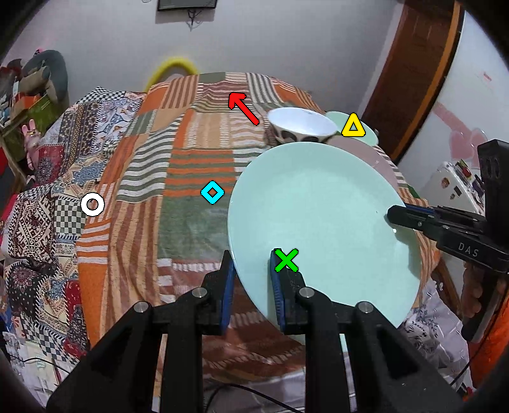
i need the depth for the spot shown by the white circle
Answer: That's 0.304 m.
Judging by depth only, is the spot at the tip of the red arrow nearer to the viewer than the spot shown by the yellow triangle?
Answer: no
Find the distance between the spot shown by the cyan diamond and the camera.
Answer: Approximately 0.291 m.
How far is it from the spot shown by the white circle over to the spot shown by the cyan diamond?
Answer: Around 0.277 m.
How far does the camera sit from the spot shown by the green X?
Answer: It's roughly 0.121 m from the lens.
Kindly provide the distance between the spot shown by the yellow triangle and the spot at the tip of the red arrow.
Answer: ~0.400 m
